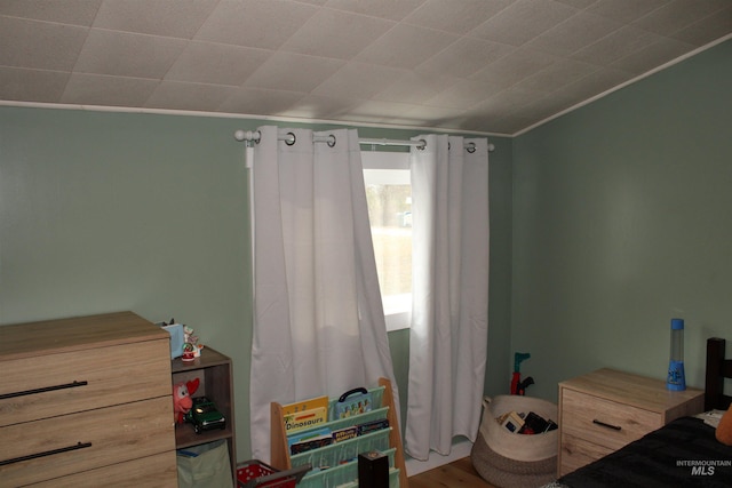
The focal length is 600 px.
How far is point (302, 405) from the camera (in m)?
2.787
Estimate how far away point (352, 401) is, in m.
2.934
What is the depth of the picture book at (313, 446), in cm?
269.7
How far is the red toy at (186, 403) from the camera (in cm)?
235.2
